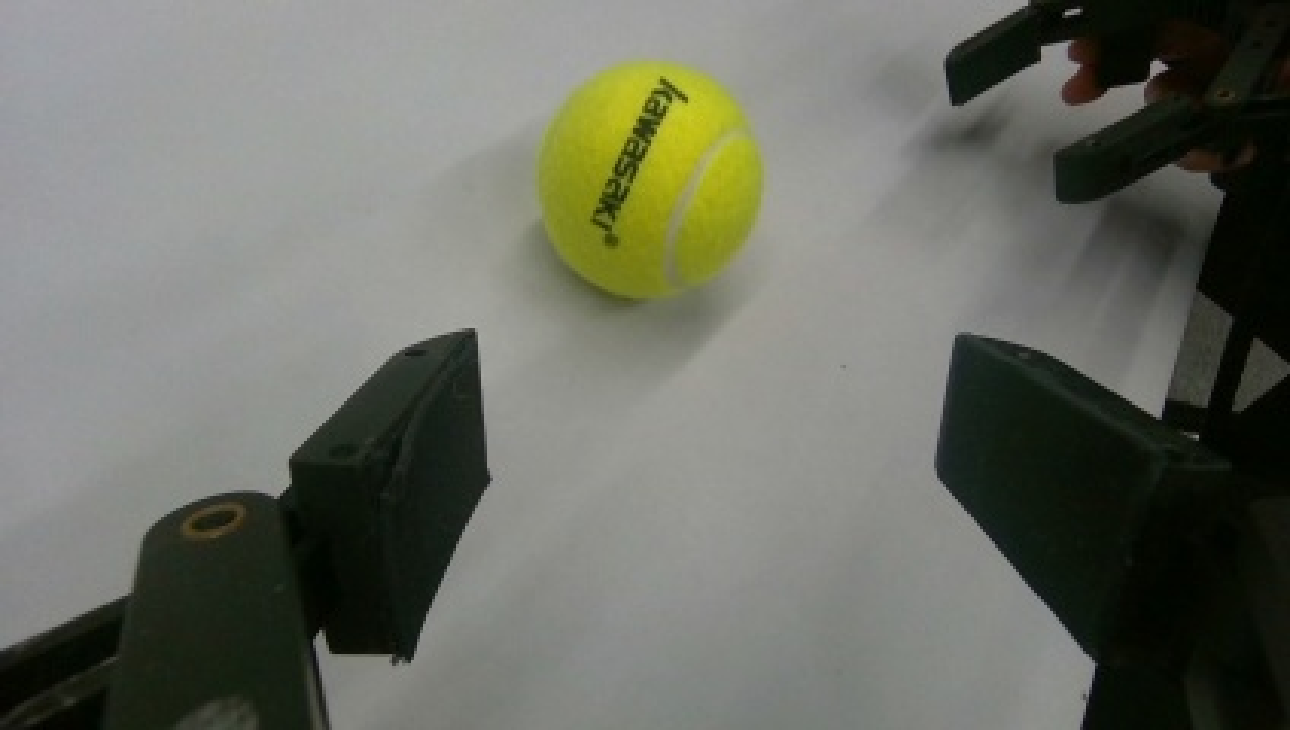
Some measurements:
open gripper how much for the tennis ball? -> 5.9 centimetres
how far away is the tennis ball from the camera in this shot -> 16.4 centimetres
